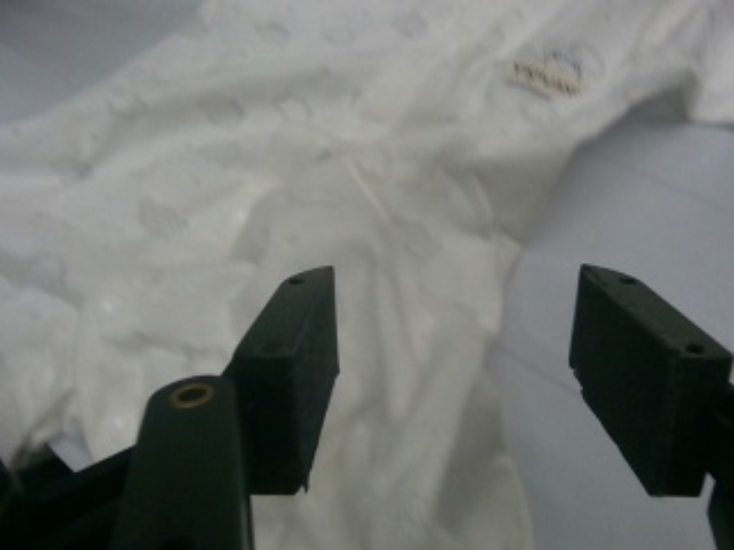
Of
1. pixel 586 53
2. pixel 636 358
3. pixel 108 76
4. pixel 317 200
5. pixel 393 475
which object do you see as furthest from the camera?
pixel 108 76

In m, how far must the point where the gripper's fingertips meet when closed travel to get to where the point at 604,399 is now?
0.04

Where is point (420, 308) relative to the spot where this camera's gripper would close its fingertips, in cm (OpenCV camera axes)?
(0.0, 0.3, 6.0)

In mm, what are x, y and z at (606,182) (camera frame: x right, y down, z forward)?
(93, -36, 186)

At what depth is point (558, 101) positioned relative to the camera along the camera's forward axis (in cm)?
20.9

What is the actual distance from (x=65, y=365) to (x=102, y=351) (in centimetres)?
1.4

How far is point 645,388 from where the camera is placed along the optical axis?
72 millimetres

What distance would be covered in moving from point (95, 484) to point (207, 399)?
0.053 ft

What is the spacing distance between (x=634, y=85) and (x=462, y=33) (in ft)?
0.28

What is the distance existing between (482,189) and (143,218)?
0.14 meters

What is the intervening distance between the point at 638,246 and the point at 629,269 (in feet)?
0.04

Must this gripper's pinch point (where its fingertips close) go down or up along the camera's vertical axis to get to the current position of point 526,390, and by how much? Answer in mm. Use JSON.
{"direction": "down", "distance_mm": 28}

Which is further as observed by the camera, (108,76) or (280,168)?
(108,76)

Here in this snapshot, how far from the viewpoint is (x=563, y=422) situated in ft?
0.47

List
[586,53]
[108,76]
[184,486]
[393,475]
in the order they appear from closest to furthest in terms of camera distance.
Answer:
[184,486] → [393,475] → [586,53] → [108,76]

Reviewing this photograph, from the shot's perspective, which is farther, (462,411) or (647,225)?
(647,225)

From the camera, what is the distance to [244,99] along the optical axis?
0.771 feet

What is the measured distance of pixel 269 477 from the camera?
0.243 ft

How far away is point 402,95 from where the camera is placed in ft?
0.74

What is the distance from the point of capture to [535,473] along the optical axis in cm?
13.9

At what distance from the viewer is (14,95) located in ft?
0.85

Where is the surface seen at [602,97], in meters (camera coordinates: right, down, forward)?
(0.102, -0.077, 0.207)

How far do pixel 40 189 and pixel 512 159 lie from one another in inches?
7.92

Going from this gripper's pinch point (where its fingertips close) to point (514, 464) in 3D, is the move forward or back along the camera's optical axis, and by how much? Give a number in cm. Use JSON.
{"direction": "forward", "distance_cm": 3.0}

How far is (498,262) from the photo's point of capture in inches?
6.91

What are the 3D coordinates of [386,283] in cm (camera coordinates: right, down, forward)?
(0.7, 0.3, 17.8)

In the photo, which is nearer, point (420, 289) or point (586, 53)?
point (420, 289)
